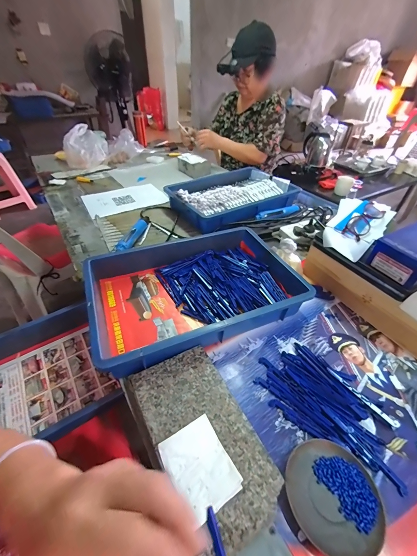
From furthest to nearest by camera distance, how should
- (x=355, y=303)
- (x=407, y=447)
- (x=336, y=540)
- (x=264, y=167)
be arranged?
(x=264, y=167) → (x=355, y=303) → (x=407, y=447) → (x=336, y=540)

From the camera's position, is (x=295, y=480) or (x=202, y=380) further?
(x=202, y=380)

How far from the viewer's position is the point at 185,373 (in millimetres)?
405

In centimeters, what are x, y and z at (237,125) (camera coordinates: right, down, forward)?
(15.0, -79.3, 124.7)

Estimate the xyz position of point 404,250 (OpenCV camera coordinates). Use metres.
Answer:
(0.343, -0.048, 0.421)

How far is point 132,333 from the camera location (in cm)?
48.4

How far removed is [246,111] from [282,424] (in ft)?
4.378

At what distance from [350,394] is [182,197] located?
695 millimetres

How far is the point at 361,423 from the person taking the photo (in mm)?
378

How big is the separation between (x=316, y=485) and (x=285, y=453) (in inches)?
1.87

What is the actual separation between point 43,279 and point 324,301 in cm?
101.4

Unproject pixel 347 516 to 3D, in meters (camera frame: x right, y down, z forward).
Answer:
(0.172, 0.294, 0.296)

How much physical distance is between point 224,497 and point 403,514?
23.3cm

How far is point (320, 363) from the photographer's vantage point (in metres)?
0.445

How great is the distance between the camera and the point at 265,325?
0.518m

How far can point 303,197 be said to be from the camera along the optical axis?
132.1cm

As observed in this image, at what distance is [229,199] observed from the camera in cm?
89.4

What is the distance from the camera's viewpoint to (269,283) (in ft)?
1.907

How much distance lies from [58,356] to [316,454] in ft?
1.989

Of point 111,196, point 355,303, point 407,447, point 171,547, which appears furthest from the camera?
point 111,196

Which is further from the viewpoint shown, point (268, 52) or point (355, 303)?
point (268, 52)

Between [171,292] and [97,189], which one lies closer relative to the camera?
[171,292]

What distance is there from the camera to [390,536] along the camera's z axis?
29.2 centimetres
